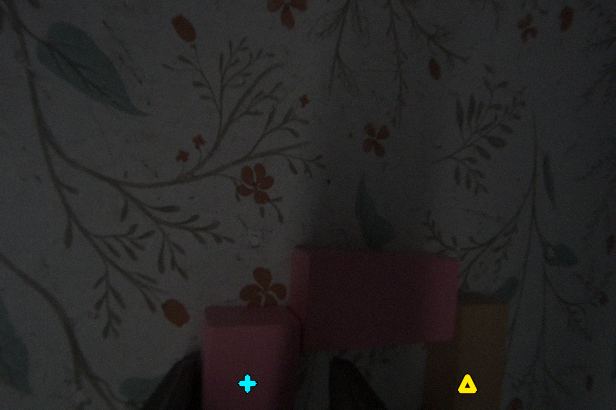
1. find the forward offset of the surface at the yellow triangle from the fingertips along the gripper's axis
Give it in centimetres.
1.2
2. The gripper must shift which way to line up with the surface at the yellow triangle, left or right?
right
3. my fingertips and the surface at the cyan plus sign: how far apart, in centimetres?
1.3
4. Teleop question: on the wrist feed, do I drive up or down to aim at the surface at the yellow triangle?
down
